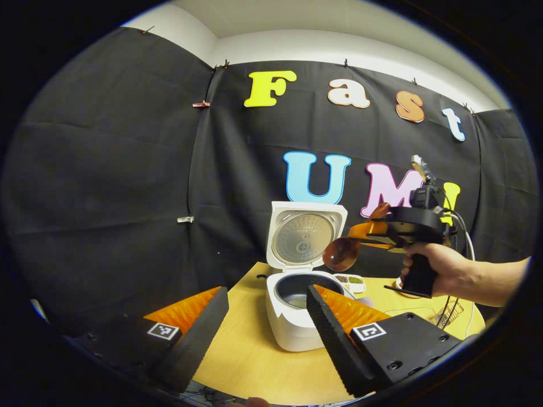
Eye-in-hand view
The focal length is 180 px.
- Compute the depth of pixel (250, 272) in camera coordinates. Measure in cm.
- Around 80.4cm
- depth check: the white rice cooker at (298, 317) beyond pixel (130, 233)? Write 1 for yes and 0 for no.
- 0
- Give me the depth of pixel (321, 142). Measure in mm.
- Around 834mm
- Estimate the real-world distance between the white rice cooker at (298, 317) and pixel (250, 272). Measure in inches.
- Around 20.9in
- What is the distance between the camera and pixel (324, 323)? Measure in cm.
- Around 8.8cm
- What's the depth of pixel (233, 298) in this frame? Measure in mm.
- Around 573mm
